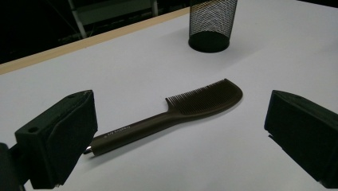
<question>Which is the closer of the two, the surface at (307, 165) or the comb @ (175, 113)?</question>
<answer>the surface at (307, 165)</answer>
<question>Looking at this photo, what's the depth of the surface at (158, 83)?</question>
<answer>27.3 cm</answer>
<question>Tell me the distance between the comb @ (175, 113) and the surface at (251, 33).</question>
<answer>28.6 cm</answer>
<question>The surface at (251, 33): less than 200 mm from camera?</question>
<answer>no</answer>
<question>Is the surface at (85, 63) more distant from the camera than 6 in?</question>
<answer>yes</answer>
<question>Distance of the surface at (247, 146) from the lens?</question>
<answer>18.9 cm</answer>
